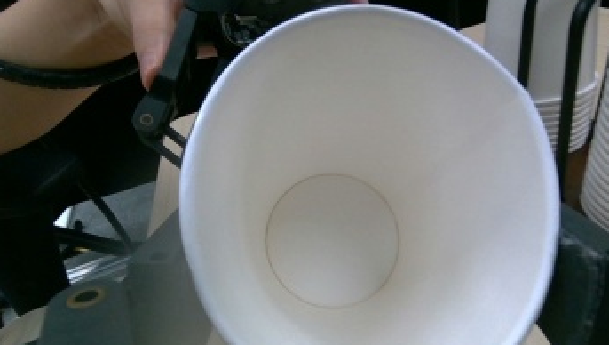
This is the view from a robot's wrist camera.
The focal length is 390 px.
Tell me how far into the scene the spot at <16, 52> sits, measured from the camera.
A) 24.7 centimeters
B) 101.7 centimeters
C) 50.2 centimeters
A
Give me the difference in range between the spot at <142, 180> and the spot at <585, 226>, the first being farther.
A) 144.5 centimeters
B) 495.7 centimeters
C) 267.6 centimeters
D) 918.1 centimeters
A
How far apart are the spot at <142, 180> and the spot at <45, 50> in real space, point to point?
A) 135.2 centimeters
B) 269.2 centimeters
A
Where along the depth axis is the spot at <45, 50>, counting from the camera?
A) 48.4 centimeters
B) 24.7 centimeters
B
